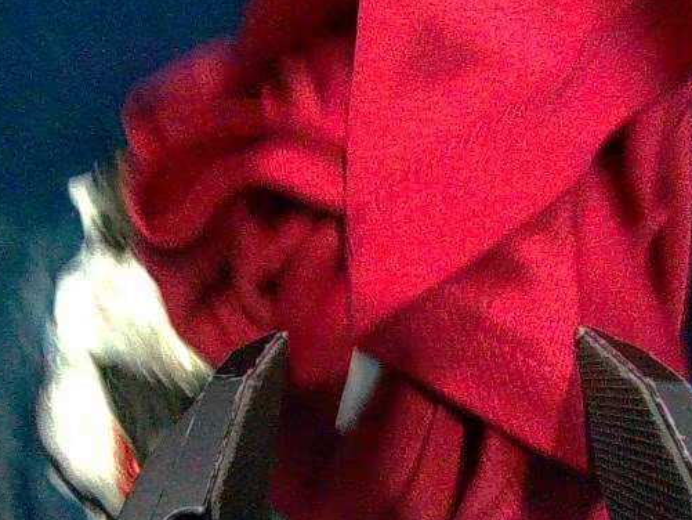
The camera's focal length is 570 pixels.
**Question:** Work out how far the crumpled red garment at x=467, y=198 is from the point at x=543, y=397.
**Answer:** Roughly 4.0 centimetres.

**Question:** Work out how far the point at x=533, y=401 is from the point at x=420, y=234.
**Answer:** Roughly 3.8 centimetres.

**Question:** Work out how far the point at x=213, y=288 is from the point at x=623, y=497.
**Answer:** Roughly 9.3 centimetres.

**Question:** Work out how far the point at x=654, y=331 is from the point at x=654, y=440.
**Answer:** Roughly 5.2 centimetres.

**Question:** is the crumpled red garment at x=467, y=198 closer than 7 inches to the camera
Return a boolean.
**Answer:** True

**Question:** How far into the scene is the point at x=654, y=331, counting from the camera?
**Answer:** Roughly 12.2 centimetres.

